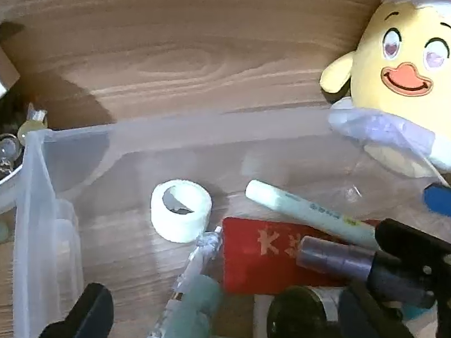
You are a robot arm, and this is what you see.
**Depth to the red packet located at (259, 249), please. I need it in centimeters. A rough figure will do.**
about 21 cm

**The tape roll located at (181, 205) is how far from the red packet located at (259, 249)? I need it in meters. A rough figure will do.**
about 0.06 m

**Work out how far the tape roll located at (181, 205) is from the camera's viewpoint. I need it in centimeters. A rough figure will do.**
about 23 cm

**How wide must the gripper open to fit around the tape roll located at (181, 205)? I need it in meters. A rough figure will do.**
about 0.04 m

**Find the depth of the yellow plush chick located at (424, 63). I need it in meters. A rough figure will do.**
about 0.24 m

